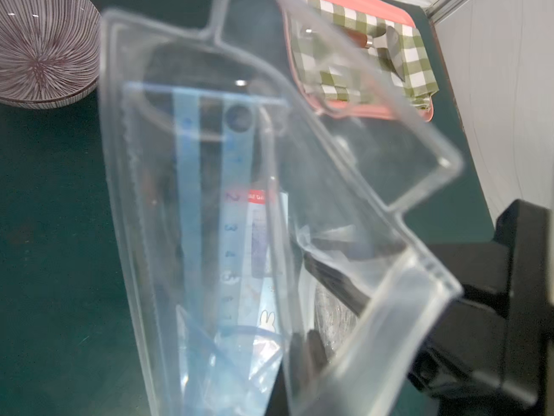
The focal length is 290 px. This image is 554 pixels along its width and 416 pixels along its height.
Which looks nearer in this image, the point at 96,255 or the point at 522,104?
the point at 96,255

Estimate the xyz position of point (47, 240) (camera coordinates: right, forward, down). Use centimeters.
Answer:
(-19.5, 26.7, 2.5)

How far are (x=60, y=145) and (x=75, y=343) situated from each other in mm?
164

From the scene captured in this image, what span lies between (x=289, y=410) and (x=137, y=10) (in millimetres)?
394

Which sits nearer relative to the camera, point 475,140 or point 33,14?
point 33,14

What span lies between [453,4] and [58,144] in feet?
2.538

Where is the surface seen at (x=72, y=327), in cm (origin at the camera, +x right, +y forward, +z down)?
(-17.2, 26.6, 9.4)

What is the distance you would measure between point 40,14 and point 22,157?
118 millimetres

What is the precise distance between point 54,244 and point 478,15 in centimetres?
80.9

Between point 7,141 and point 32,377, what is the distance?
7.21 inches

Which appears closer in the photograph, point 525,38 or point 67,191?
point 67,191

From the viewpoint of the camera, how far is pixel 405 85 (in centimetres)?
50.0

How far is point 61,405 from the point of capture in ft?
0.844

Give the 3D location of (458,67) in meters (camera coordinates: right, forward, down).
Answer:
(0.425, 0.618, -0.307)

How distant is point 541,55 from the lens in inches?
19.05

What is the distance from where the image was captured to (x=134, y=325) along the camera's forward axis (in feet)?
0.940

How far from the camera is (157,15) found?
0.336 m

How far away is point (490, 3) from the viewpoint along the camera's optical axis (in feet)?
1.766

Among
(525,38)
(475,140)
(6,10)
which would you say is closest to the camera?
(6,10)

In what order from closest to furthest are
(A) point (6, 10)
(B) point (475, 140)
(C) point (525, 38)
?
1. (A) point (6, 10)
2. (C) point (525, 38)
3. (B) point (475, 140)

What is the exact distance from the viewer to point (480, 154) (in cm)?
60.8

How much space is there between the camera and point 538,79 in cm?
49.5

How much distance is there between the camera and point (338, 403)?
0.238 feet
